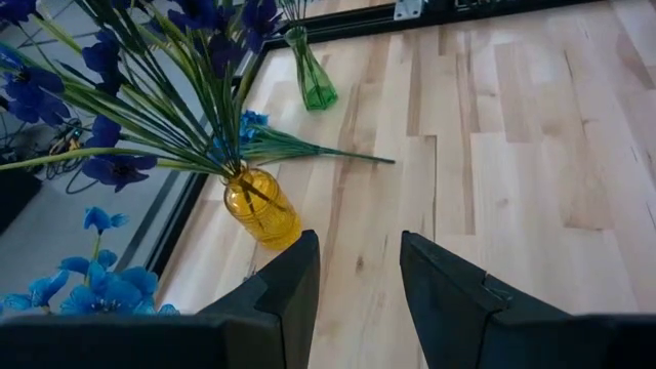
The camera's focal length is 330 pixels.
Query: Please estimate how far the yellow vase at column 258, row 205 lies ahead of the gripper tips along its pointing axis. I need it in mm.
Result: 246 mm
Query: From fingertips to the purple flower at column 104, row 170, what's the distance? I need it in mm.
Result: 181 mm
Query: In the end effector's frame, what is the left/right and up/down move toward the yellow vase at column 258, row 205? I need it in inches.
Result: left by 3.6 in, down by 3.6 in
